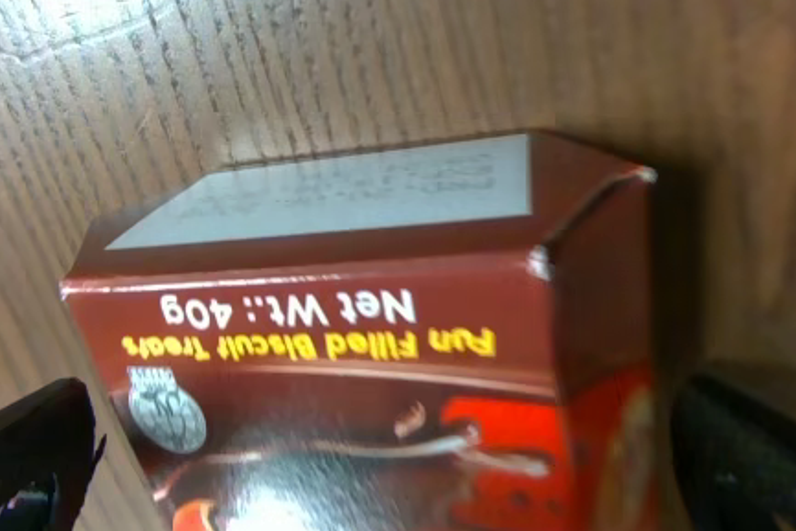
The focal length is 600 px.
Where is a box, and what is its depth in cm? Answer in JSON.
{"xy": [364, 315], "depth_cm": 6.6}
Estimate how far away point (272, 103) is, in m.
0.10
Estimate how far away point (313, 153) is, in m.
0.10
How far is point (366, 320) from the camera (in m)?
0.07
